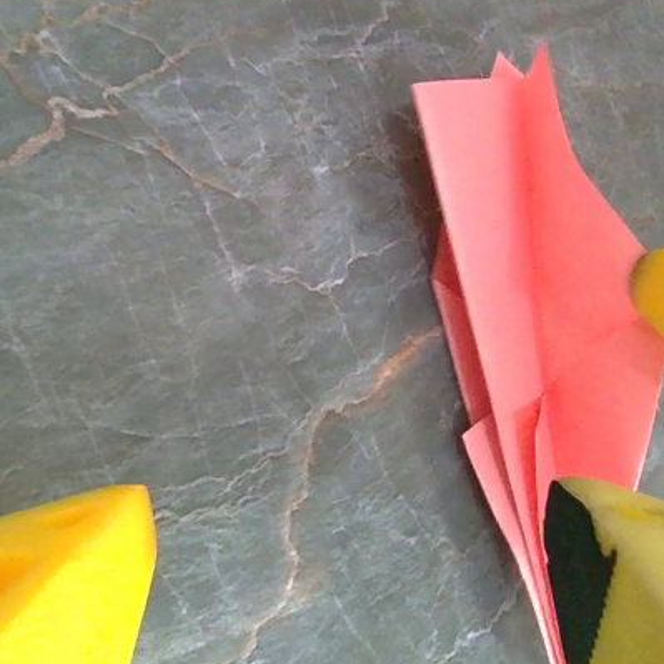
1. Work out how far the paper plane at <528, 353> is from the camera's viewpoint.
20.4 cm.
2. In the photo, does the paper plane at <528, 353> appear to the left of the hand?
No.
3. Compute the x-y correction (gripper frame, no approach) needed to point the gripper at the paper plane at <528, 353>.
5.6 cm to the right, then 3.9 cm down.
